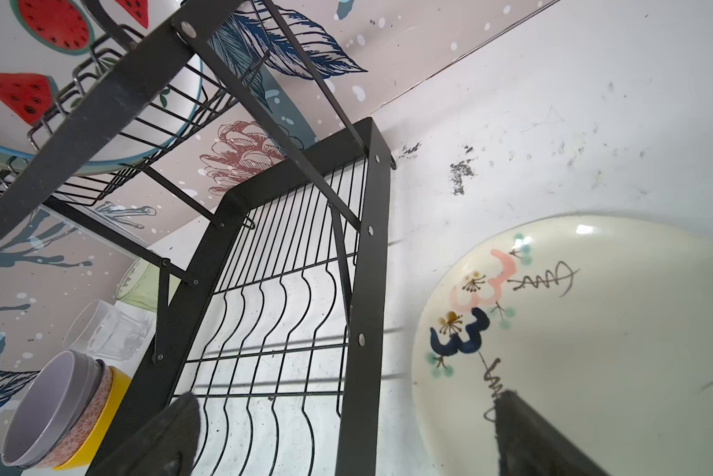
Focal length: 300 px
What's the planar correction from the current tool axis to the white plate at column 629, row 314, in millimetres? Shift 171 millimetres right and 32 millimetres down.
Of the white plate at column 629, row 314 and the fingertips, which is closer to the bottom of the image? The fingertips are closer to the bottom edge than the white plate at column 629, row 314.
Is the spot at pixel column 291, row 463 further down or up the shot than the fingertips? The spot at pixel column 291, row 463 is further down in the shot.
